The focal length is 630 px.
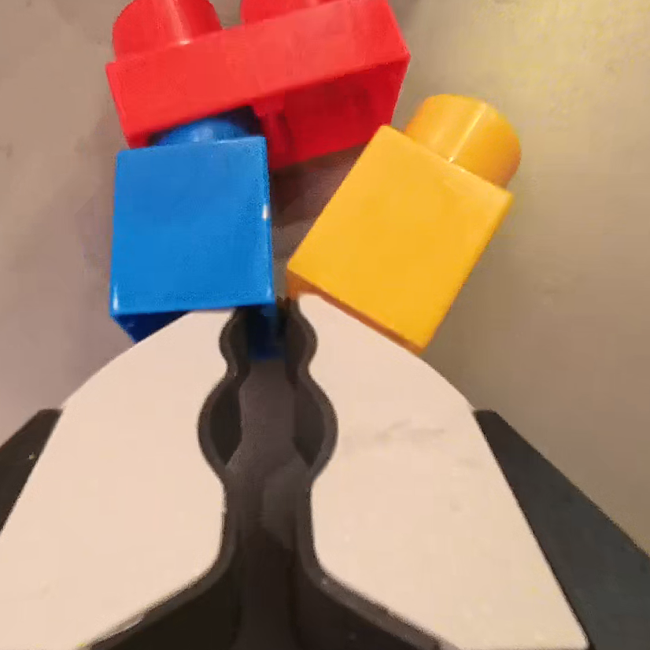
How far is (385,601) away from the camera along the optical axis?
6.7 cm

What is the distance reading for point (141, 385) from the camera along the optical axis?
0.10 metres

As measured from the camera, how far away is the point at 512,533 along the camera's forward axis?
0.251 ft

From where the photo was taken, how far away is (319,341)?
0.11 metres

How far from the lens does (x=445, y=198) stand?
0.430ft

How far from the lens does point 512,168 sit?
148mm

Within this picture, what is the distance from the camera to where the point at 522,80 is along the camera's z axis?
177 millimetres
